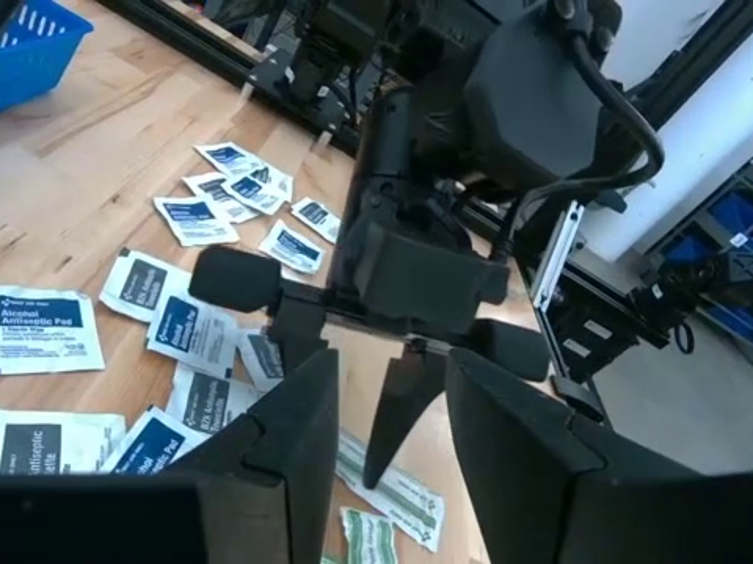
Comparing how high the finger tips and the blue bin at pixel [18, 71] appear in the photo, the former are lower.
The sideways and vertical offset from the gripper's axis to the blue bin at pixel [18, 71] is 22 cm left and 8 cm up.
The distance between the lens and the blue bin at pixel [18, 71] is 32 cm.
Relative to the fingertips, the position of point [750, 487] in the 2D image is lower.
